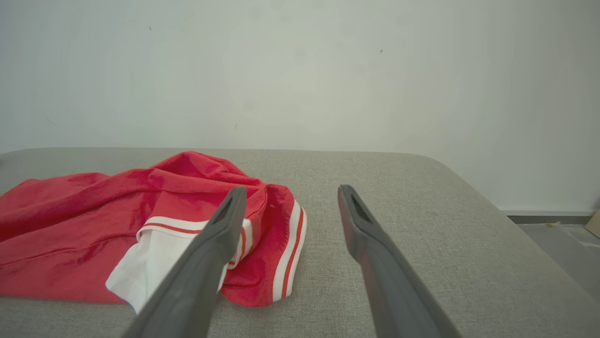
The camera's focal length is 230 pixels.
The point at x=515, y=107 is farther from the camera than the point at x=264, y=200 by 45.2cm.
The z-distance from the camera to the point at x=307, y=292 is 22.0cm.
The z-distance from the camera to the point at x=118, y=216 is 23.8cm.
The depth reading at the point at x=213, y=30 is 55.8cm.
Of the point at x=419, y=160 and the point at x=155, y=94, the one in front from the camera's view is the point at x=419, y=160.
